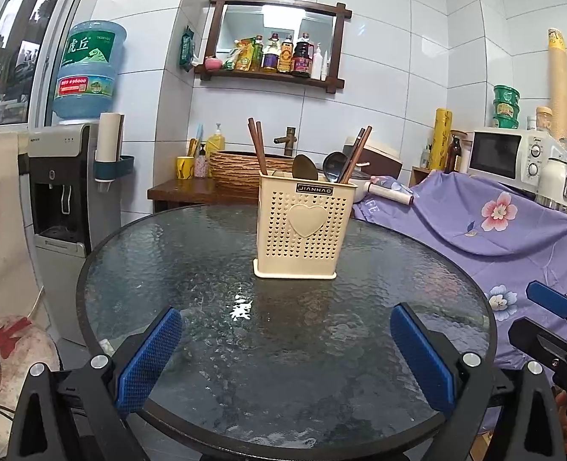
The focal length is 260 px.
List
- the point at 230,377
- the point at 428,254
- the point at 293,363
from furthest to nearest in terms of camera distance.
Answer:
1. the point at 428,254
2. the point at 293,363
3. the point at 230,377

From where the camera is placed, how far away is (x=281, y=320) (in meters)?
0.303

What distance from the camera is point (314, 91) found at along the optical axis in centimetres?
122.9

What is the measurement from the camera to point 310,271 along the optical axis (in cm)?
40.6

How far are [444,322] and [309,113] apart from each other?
1217 millimetres

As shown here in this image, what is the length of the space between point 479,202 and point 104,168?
137.2cm

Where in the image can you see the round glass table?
[185, 260]

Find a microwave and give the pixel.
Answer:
[504, 154]

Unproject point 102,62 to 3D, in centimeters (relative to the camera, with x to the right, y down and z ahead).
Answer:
(-64.4, -59.7, 60.9)

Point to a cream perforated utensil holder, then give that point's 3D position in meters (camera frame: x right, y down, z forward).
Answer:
[302, 233], at (0.028, 0.004, 0.380)

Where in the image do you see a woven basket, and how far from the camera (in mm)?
[245, 167], 922 mm

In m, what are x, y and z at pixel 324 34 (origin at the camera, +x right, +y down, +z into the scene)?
(0.222, -1.078, 1.122)

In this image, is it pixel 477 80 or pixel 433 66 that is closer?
pixel 477 80

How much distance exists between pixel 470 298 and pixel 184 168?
3.900 ft

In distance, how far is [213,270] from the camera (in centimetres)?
39.8

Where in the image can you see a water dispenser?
(71, 184)

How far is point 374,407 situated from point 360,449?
4.9 cm

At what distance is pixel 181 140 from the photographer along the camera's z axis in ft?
3.915

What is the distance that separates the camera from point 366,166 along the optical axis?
1.107m

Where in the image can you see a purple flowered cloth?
(500, 222)

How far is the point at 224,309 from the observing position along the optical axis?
0.307m

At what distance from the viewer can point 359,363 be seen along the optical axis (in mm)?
241

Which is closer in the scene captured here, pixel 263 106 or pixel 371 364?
pixel 371 364
